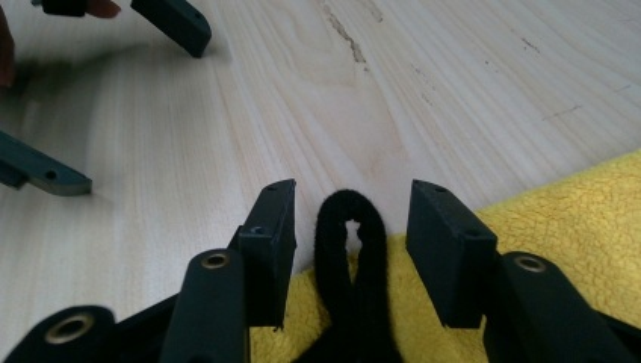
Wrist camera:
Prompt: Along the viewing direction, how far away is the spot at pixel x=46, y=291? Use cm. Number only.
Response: 12.1

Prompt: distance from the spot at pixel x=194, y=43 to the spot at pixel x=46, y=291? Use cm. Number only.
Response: 13.4

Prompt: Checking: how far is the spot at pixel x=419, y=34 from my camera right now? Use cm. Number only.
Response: 18.0

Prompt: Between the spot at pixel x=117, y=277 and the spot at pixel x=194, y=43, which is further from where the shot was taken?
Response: spot at pixel x=194, y=43

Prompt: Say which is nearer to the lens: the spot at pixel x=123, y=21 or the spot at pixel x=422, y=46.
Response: spot at pixel x=422, y=46

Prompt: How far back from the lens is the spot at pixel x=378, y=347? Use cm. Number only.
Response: 7.8

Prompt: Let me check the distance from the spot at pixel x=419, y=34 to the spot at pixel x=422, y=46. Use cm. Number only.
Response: 1.1

